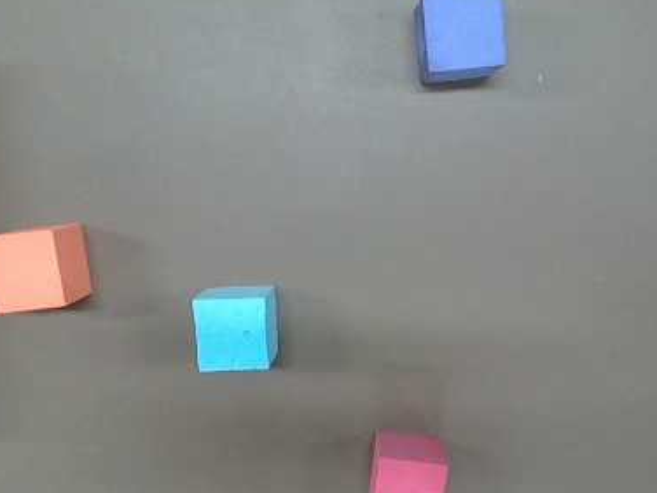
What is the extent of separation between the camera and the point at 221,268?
0.599 meters

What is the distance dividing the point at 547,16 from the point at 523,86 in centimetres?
5.9

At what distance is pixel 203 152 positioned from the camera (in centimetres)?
58.8

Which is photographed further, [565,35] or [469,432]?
[469,432]

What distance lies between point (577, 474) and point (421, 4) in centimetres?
43.4

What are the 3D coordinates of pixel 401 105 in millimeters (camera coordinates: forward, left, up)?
(578, -61, 118)

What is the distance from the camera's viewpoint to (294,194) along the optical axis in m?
0.589

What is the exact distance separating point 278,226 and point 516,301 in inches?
8.62

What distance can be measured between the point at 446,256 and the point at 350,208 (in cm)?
9.3

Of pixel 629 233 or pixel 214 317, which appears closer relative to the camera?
pixel 214 317

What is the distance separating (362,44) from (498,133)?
0.136 metres

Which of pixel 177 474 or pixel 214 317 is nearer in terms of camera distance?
pixel 214 317

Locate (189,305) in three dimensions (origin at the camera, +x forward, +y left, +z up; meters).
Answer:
(0.604, 0.123, -0.053)

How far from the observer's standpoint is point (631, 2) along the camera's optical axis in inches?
22.14

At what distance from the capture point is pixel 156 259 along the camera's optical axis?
0.600 m

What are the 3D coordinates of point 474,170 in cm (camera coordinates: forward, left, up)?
(58.2, -12.5, 6.4)

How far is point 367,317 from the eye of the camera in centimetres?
59.9

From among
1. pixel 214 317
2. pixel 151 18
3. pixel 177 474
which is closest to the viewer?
pixel 214 317

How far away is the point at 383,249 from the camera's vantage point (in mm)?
592

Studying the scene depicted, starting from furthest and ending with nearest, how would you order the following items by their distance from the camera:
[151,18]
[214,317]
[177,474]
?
[177,474] → [151,18] → [214,317]

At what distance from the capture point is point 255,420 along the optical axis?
61.3cm

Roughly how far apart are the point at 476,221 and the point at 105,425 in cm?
38.3

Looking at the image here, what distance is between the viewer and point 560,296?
0.591 m
